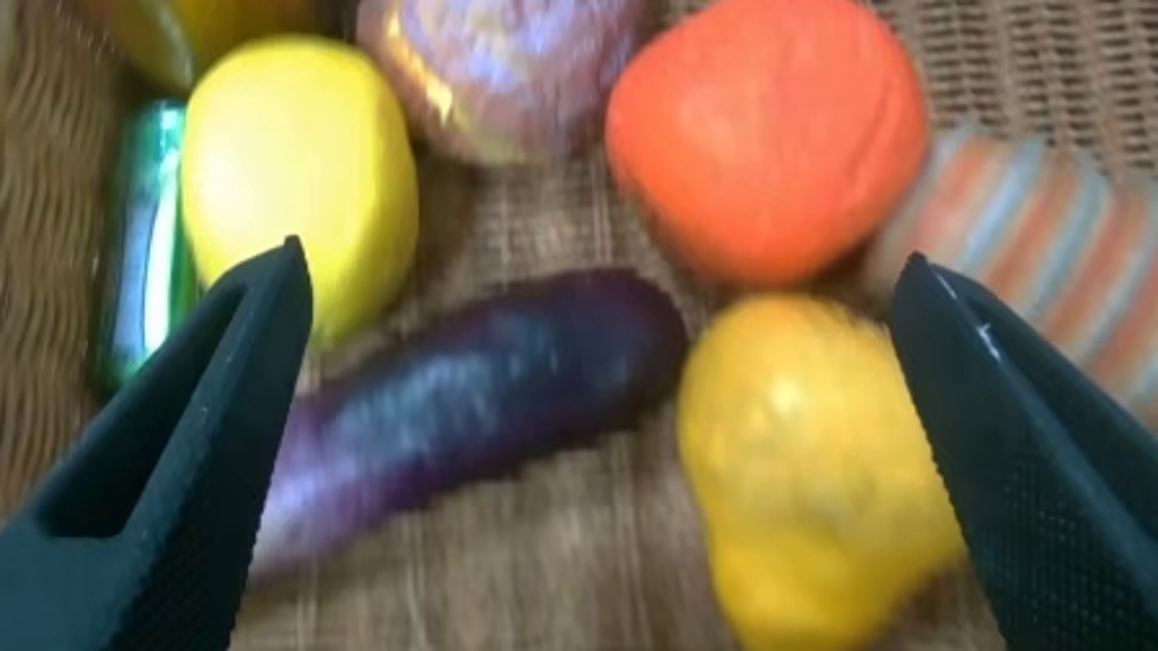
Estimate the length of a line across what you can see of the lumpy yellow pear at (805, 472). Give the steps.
Actual size ~ 8.2 cm
Edges: (741, 299), (869, 646)
Size in the image = sqrt((869 - 741)**2 + (646 - 299)**2) = 370 px
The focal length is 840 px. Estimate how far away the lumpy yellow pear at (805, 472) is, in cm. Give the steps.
Distance = focal length * actual size / size in the image = 840 * 8.2 / 370 = 18.6 cm
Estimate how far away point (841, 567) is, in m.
0.176
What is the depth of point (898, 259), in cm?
21.5
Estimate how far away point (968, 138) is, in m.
0.214
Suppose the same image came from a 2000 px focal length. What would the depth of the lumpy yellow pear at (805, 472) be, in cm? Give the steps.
Distance = focal length * actual size / size in the image = 2000 * 8.2 / 370 = 44.3 cm
